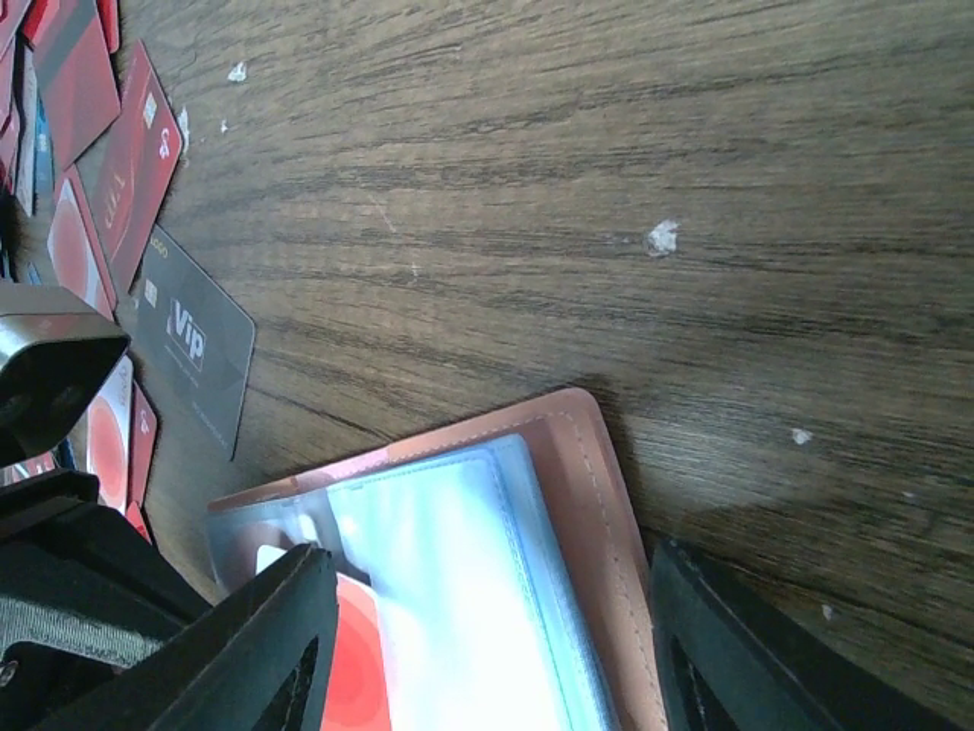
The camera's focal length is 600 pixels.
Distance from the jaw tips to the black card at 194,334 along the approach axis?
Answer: 119 mm.
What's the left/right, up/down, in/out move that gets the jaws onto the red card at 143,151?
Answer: Left by 130 mm, up by 51 mm, forward by 159 mm.
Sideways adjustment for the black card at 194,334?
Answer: Left by 105 mm.
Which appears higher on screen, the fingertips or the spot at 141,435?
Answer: The spot at 141,435.
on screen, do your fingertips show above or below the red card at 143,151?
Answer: Below.
